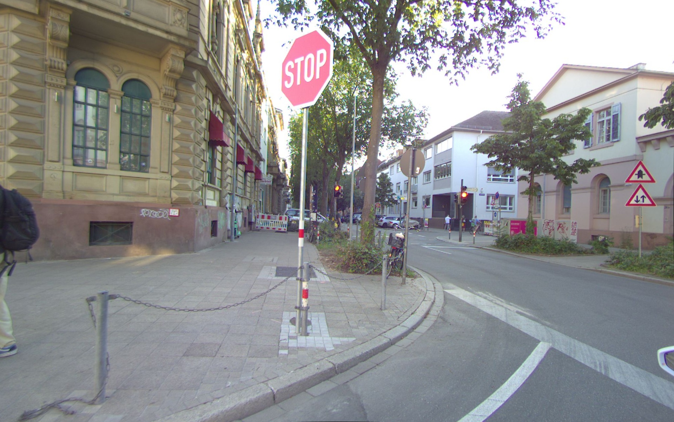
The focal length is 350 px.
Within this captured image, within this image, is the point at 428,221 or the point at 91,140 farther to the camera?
the point at 428,221

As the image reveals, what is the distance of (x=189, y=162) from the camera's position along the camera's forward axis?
31.1 feet

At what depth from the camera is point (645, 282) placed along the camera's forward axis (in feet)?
29.9

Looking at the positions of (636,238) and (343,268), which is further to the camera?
(636,238)

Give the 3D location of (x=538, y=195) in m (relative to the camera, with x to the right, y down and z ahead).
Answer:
(14.05, -1.22, 24.43)

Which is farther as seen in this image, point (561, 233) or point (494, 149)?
point (561, 233)

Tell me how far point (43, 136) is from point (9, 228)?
5.88 m

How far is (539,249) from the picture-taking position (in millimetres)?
16024

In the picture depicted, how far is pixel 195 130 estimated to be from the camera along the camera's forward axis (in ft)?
32.1

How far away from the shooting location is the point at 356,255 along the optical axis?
8311 mm

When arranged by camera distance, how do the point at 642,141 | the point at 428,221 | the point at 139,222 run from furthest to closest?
the point at 428,221
the point at 642,141
the point at 139,222

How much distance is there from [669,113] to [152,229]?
13857mm

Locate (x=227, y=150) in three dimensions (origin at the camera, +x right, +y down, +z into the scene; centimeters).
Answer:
(-494, -269, 1526)

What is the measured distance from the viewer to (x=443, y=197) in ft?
142

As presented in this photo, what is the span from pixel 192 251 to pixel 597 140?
2203 centimetres

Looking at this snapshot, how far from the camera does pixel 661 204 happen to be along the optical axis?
16.5 meters

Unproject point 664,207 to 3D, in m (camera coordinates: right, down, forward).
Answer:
(15.46, -0.27, 16.43)

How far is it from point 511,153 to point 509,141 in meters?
0.63

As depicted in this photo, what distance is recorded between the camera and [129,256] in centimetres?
823

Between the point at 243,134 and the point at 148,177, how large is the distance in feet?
32.8

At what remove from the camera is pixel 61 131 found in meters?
7.68

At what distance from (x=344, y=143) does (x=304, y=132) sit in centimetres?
2393

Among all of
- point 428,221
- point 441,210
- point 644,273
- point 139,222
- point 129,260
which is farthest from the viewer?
point 428,221
